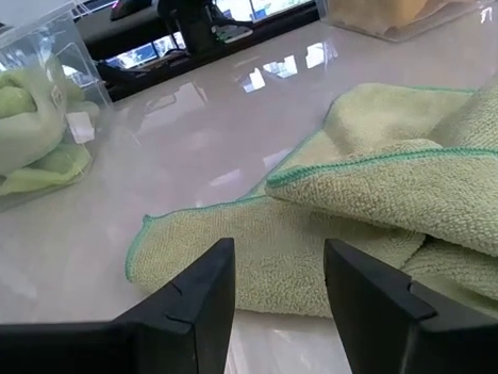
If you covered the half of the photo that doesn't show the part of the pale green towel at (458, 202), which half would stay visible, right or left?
right

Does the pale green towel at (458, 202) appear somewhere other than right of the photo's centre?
no

